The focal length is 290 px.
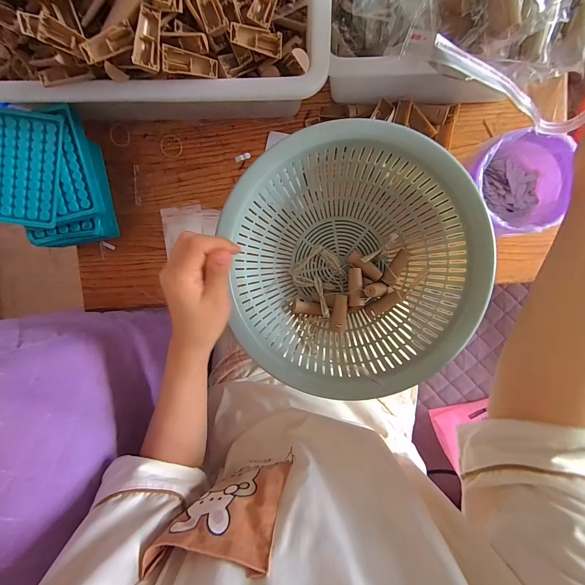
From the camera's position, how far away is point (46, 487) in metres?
0.261

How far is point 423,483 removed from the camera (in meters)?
0.303

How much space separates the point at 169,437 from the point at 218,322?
13.8 centimetres

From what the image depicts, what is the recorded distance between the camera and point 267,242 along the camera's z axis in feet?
1.287

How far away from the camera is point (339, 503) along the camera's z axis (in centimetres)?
25.5

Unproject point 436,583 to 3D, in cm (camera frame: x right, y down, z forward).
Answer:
(9.7, 19.5, 19.6)

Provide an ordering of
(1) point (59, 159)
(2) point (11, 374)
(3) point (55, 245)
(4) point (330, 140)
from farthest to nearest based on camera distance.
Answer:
1. (3) point (55, 245)
2. (1) point (59, 159)
3. (4) point (330, 140)
4. (2) point (11, 374)

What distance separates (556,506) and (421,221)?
0.288m

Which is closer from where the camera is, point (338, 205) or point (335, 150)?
point (335, 150)

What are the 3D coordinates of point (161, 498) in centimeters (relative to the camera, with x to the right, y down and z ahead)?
(-12.2, 19.2, 27.3)

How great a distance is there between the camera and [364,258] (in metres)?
0.385

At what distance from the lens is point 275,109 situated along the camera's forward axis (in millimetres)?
398

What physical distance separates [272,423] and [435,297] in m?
0.256

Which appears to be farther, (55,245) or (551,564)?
(55,245)

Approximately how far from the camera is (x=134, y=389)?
363mm

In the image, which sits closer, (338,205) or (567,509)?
(567,509)

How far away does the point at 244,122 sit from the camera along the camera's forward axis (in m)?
0.407

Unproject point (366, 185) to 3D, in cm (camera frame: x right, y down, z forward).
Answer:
(9.5, -13.6, 37.5)

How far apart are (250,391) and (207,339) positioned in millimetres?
178

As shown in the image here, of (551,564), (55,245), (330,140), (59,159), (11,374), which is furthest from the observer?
(55,245)

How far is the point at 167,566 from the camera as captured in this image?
22.7 cm

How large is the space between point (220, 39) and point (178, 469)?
1.439 feet

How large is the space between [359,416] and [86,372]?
0.331 meters
